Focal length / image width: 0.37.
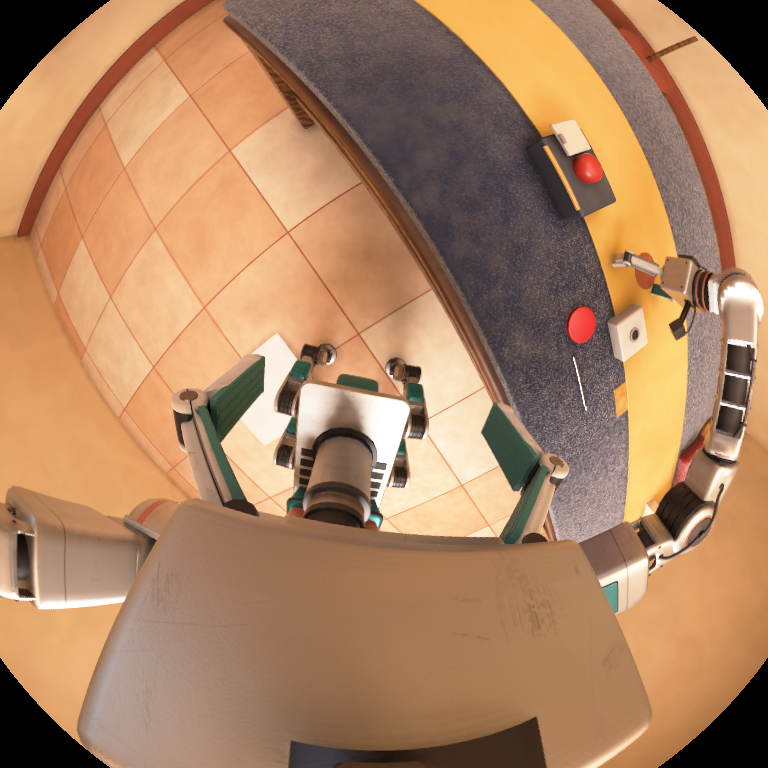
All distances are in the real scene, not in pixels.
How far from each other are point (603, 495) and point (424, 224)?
895mm

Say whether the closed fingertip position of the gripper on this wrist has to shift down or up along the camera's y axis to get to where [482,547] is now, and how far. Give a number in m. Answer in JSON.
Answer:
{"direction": "down", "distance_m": 0.027}

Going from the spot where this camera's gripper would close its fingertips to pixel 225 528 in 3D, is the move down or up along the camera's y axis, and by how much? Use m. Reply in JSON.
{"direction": "down", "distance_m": 0.019}

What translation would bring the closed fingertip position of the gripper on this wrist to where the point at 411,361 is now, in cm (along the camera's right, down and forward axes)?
(12.8, -11.1, 112.1)

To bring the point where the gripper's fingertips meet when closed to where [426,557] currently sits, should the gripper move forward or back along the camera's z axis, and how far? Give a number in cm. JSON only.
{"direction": "back", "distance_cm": 12.5}

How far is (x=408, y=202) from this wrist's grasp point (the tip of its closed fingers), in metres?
0.34

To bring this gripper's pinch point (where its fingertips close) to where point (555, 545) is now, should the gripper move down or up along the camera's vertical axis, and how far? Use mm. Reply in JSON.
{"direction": "down", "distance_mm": 31}

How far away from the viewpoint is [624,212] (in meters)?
0.33

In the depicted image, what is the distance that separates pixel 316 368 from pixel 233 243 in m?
0.71

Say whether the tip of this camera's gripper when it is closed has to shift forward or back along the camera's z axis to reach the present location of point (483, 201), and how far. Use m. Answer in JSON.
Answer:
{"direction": "forward", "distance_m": 0.186}

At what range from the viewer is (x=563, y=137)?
0.24 metres

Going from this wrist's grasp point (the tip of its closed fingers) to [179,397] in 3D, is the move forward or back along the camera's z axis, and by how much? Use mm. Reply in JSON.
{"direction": "back", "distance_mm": 74}

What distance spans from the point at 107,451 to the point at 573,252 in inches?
96.04

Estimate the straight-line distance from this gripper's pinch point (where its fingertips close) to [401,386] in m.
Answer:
1.18

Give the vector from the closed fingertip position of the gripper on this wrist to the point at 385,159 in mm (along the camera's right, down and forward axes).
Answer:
(5, -342, 160)

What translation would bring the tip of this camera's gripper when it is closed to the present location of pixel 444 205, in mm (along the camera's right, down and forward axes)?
(94, -276, 191)

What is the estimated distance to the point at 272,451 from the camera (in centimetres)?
149.9

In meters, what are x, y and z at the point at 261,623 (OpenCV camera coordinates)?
(-0.018, 0.035, 0.028)

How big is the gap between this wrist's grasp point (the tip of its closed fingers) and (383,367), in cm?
113.4

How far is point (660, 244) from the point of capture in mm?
349
